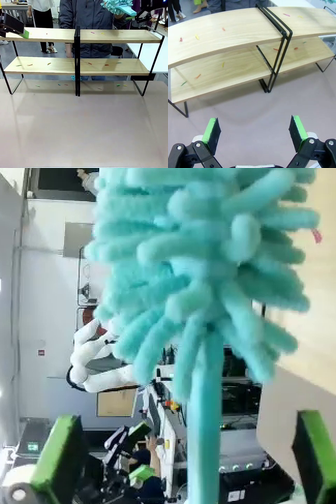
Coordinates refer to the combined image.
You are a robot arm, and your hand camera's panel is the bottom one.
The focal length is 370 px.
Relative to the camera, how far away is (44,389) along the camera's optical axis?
617.5cm

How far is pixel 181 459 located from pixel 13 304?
13.899 ft

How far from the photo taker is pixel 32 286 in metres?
5.708

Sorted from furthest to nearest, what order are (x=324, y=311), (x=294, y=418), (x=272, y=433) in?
(x=272, y=433) > (x=294, y=418) > (x=324, y=311)

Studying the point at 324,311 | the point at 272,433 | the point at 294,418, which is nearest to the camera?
the point at 324,311

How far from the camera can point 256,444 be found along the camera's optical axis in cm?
257.2

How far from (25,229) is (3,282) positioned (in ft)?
3.511

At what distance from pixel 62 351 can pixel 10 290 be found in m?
1.337

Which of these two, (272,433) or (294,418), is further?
(272,433)

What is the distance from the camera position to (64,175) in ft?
17.437

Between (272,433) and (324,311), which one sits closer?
(324,311)

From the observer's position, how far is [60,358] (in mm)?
6090

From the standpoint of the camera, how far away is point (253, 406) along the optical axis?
8.229ft

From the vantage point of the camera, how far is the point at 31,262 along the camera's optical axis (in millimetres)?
5615

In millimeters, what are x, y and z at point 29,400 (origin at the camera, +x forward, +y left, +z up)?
(6171, 2419, -1131)

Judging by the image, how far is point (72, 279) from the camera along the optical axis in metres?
5.810

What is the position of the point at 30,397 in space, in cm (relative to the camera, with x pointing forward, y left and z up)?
(616.2, 239.4, -107.4)

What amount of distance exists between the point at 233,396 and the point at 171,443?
55.3 cm

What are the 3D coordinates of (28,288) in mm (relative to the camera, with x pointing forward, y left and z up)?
(5706, 2254, 748)

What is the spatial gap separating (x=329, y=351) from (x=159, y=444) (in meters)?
2.529

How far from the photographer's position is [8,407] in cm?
550.7

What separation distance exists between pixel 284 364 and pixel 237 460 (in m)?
2.421
